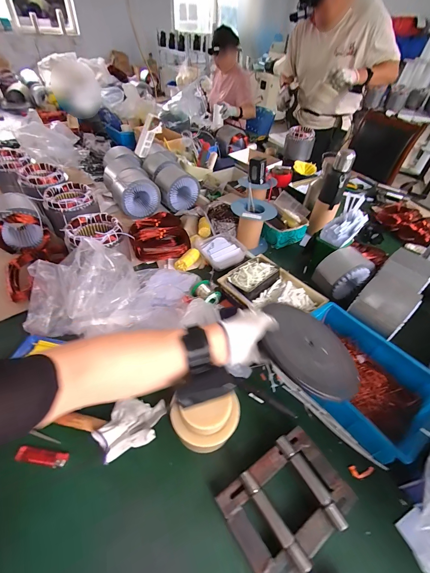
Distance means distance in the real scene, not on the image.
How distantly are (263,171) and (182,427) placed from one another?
3.217ft

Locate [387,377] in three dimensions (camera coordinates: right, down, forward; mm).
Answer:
(393, 208, 599)

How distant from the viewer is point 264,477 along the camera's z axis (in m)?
0.449

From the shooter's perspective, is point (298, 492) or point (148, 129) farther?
point (148, 129)

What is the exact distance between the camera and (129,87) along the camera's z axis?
173.5 centimetres

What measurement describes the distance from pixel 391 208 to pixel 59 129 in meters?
1.872

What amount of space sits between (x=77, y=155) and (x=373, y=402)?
5.784 ft

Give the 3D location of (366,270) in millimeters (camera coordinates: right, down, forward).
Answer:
(419, -43, 729)

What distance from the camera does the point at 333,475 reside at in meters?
0.451

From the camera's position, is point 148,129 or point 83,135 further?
point 83,135

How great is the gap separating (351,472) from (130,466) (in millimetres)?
407

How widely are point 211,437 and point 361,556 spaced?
29.2cm

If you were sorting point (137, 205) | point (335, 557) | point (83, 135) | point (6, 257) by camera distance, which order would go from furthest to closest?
point (83, 135) > point (137, 205) > point (6, 257) > point (335, 557)

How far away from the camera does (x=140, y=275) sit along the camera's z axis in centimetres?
77.9

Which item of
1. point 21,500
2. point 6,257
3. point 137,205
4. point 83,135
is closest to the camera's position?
point 21,500

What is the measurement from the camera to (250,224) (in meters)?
0.941

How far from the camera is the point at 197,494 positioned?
45.7cm

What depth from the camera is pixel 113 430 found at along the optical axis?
0.478 meters

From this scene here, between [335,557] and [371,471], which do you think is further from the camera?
[371,471]

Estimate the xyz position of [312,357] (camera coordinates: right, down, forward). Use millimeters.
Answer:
(157, 115, 423)

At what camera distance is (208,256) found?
0.869 m

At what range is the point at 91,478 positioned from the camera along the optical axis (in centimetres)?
47.4
